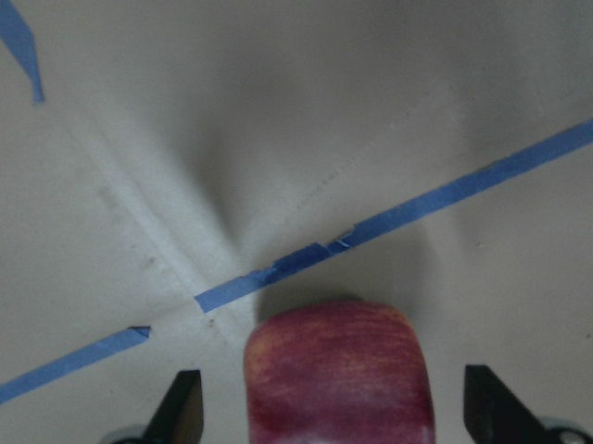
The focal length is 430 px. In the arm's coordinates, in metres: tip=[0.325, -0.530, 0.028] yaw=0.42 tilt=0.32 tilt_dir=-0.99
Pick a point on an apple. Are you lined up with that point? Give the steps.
Apple: at (336, 375)
Where the gripper would land: (330, 376)
Offset right in the picture: about 0.002 m
Offset up in the picture: about 0.009 m
Picture right, in the arm's axes = (cos(yaw), sin(yaw)) = (cos(0.42), sin(0.42)) = (0.913, 0.408)
Picture up, in the arm's axes = (-sin(yaw), cos(yaw)) = (-0.408, 0.913)
Move = offset right * picture right + offset up * picture up = 0.002 * (0.913, 0.408) + 0.009 * (-0.408, 0.913) = (-0.002, 0.009) m
Goal = tip + move = (0.325, -0.530) + (-0.002, 0.009) = (0.323, -0.521) m
Distance to move = sqrt((-0.002)^2 + 0.009^2) = 0.009 m
Lined up (within 0.02 m)? 0.009 < 0.02, so yes
